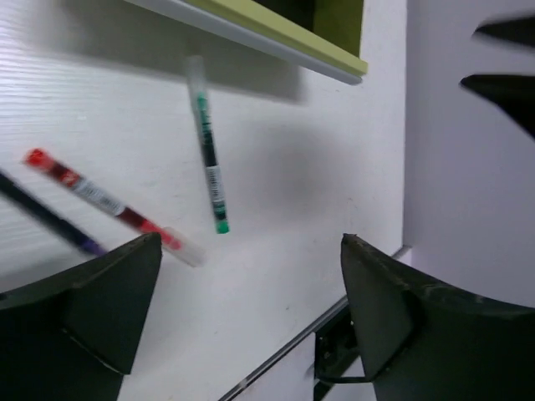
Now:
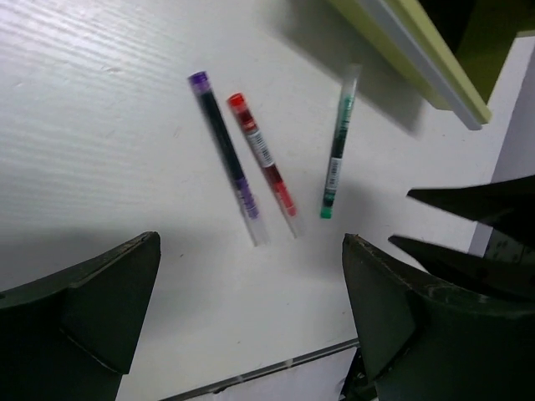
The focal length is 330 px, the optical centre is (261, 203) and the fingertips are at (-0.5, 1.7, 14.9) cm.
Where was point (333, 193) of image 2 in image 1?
[221, 204]
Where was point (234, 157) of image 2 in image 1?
[63, 223]
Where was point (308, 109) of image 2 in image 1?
[152, 126]
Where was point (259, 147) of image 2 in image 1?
[97, 198]
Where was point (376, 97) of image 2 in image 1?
[239, 80]
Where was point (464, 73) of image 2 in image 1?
[312, 34]
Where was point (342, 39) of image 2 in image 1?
[166, 32]
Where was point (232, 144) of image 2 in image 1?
[53, 211]
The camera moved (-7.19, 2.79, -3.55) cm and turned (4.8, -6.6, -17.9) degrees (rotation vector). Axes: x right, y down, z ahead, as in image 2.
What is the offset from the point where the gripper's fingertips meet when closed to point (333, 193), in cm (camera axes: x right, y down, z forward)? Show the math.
Same point in image 1: (221, 204)
Lens distortion: small
Corrected for the turn = (221, 204) rotated by (-4.8, 6.6, 17.9) degrees = (256, 225)
Shift in x = 256 - 333 = -77 px
Pixels from centre = 256 - 261 = -5 px
Depth = (focal length × move right - pixels from centre × move ahead) / shift = (330 × (-7.19) - (-5) × (-3.55)) / (-77) = (-2372.7 - 17.75) / (-77) = -2390.45 / (-77) = 31.0 cm
Right of the camera = (x - centre x) × depth / focal length = (333 - 261) × 31.0 / 330 = 6.8 cm
Down from the camera = (y - centre y) × depth / focal length = (193 - 203) × 31.0 / 330 = -0.9 cm
Offset = (right, down, depth) - fingertips = (6.8, -0.9, 31.0) - (-0.5, 1.7, 14.9) = (7.3, -2.6, 16.1) cm
Is that point where the fingertips would close? no
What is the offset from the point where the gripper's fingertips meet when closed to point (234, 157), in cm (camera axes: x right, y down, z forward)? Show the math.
Same point in image 1: (63, 223)
Lens distortion: small
Corrected for the turn = (63, 223) rotated by (-4.8, 6.6, 17.9) degrees = (110, 196)
Shift in x = 110 - 234 = -124 px
Pixels from centre = 110 - 261 = -151 px
Depth = (focal length × move right - pixels from centre × move ahead) / shift = (330 × (-7.19) - (-151) × (-3.55)) / (-124) = (-2372.7 - 536.05) / (-124) = -2908.75 / (-124) = 23.5 cm
Right of the camera = (x - centre x) × depth / focal length = (234 - 261) × 23.5 / 330 = -1.9 cm
Down from the camera = (y - centre y) × depth / focal length = (157 - 203) × 23.5 / 330 = -3.3 cm
Offset = (right, down, depth) - fingertips = (-1.9, -3.3, 23.5) - (-0.5, 1.7, 14.9) = (-1.4, -5.0, 8.6) cm
Is that point where the fingertips would close? no
